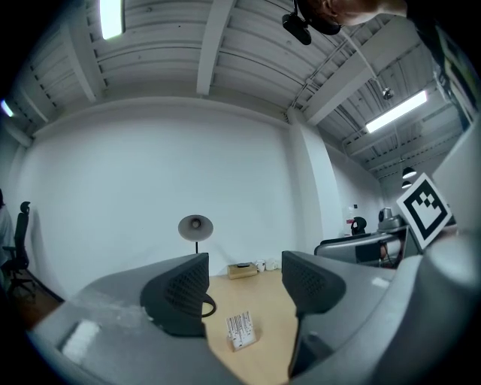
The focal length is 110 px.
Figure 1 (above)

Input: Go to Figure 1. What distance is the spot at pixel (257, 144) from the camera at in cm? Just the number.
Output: 125.3
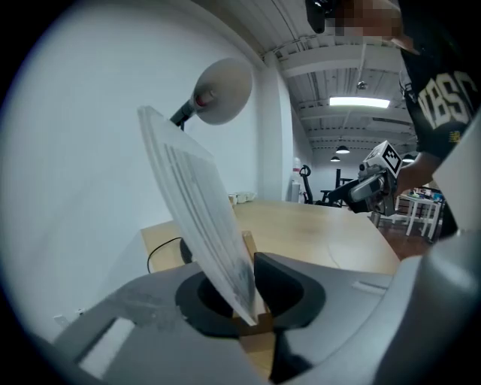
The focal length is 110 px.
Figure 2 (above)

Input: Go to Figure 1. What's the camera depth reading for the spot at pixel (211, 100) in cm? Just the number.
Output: 109.7
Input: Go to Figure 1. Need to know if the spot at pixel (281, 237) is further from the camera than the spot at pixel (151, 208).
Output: yes
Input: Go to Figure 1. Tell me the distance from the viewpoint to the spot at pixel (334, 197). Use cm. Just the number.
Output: 117.7
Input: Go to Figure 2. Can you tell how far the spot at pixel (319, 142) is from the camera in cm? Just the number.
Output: 416.8
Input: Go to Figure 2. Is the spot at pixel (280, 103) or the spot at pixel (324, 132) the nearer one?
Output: spot at pixel (280, 103)
